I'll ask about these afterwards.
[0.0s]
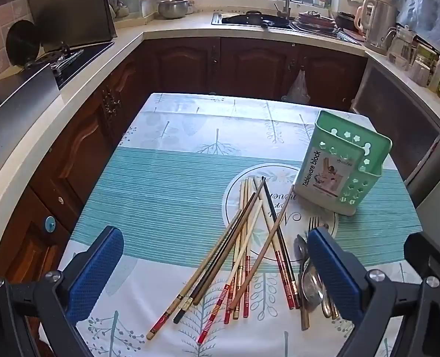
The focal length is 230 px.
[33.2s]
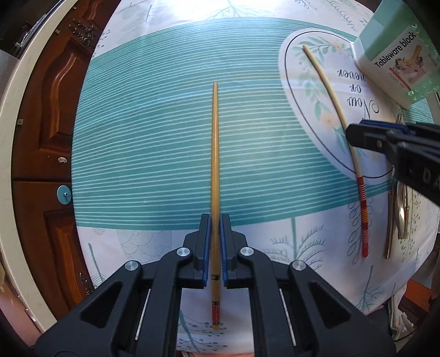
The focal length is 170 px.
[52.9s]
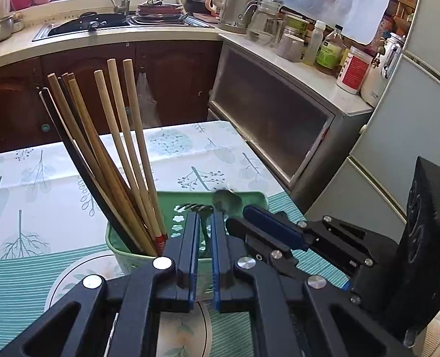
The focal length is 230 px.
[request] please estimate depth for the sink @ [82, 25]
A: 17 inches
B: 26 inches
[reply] B
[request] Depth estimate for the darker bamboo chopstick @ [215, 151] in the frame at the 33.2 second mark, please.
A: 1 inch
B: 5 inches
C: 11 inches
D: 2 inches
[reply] B
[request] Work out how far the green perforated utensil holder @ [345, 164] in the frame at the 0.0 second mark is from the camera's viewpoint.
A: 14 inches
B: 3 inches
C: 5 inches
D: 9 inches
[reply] A
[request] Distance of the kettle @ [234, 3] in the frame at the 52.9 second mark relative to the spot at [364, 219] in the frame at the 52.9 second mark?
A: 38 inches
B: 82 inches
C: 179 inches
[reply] A
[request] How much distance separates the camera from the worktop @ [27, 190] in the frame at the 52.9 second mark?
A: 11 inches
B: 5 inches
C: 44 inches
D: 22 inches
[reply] A
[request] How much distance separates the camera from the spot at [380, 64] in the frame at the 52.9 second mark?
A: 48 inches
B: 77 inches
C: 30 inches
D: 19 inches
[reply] D
